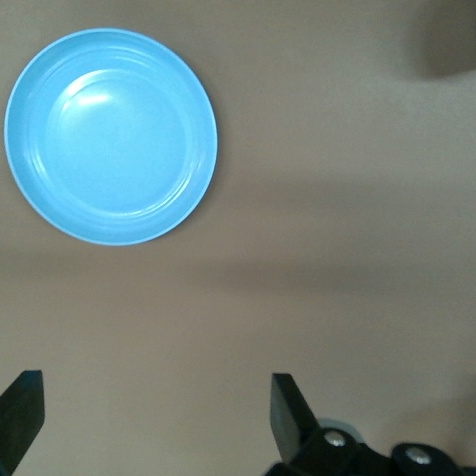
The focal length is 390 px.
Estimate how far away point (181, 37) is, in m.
0.359
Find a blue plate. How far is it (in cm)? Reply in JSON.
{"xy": [111, 132], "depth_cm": 37.7}
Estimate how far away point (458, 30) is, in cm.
35.9
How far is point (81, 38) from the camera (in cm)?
34.3
